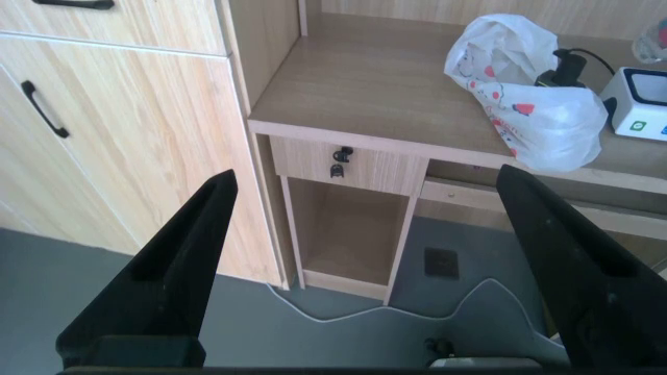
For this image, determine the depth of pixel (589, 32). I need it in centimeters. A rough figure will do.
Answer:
Close to 78 centimeters.
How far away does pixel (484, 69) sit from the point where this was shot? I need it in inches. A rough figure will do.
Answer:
The depth is 24 inches.
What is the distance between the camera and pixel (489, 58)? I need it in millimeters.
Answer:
It's about 612 millimeters away.
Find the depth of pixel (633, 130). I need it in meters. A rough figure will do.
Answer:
The camera is 0.56 meters from pixel (633, 130).
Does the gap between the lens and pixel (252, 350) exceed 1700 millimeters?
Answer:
Nope
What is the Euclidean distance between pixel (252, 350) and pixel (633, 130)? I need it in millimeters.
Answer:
1008 millimeters or so.
